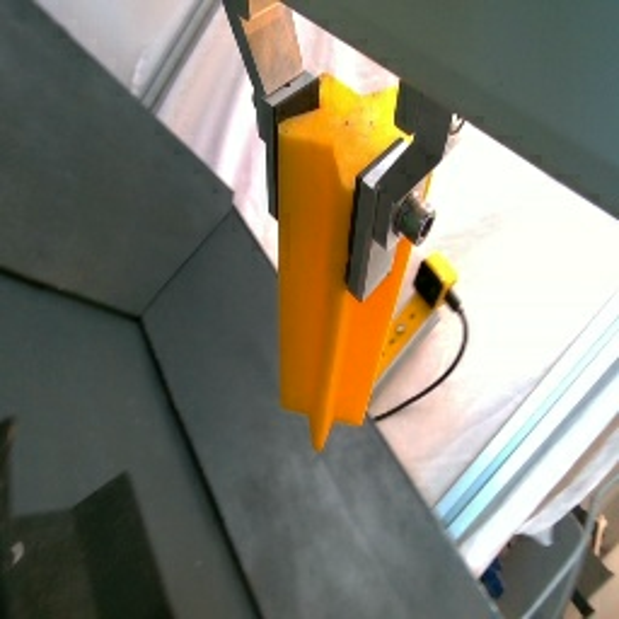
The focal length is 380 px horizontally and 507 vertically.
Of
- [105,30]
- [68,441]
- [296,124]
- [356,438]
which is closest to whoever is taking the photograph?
[296,124]

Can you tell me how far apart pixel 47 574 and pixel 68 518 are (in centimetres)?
3.5

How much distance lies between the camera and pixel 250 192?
0.78m

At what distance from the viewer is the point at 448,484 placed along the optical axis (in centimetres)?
50.7

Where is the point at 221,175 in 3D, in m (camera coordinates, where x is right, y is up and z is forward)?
(-0.175, 0.222, 0.818)

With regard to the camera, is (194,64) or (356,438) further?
(194,64)

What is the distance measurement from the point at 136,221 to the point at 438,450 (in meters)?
0.47

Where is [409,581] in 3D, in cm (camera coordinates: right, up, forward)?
(11.0, -20.6, 38.3)

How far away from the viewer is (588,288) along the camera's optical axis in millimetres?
485

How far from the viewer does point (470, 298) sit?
0.54m

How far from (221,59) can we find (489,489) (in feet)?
2.76

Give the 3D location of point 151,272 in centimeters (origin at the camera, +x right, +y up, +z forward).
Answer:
(-20.3, 4.0, 50.7)

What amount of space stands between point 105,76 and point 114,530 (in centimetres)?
38.3

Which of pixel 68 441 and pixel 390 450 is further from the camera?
pixel 390 450

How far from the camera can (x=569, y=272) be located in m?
0.50

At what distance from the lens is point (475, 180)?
1.898ft

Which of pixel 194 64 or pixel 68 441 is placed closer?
pixel 68 441

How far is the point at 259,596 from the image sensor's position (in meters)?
0.35

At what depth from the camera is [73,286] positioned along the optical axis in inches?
16.47

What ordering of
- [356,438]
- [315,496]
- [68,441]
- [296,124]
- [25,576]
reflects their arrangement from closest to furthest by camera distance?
[296,124] < [25,576] < [68,441] < [315,496] < [356,438]

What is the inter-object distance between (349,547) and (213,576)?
0.14m

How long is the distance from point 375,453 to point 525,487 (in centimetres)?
18.1

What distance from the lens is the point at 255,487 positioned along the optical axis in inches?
15.99
